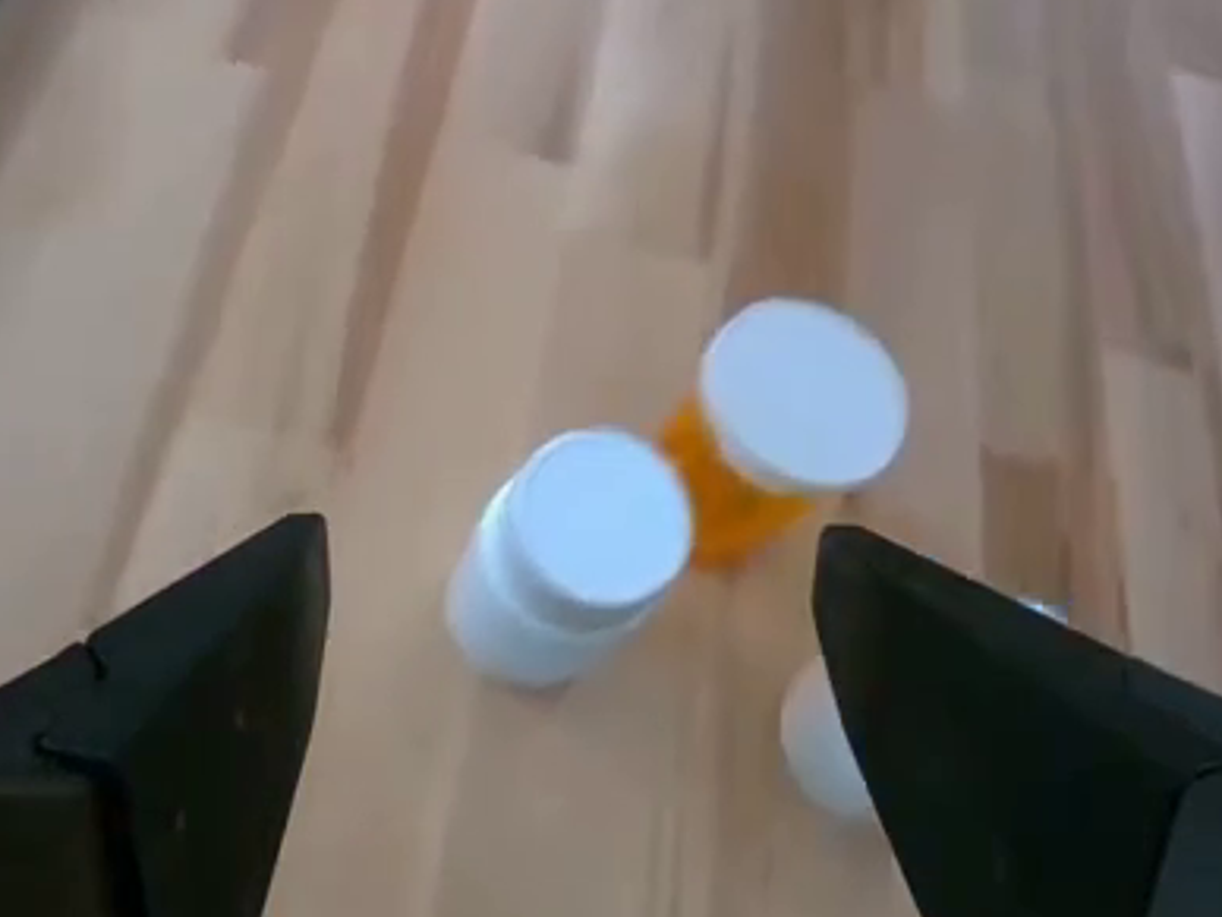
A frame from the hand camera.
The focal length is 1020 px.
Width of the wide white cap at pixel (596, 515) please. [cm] 3.7 cm
